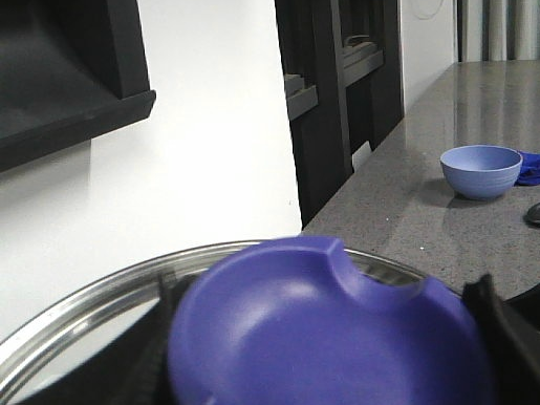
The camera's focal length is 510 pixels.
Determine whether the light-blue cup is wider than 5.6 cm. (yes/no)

yes

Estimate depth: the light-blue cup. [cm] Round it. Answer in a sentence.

The light-blue cup sits about 89 cm away.

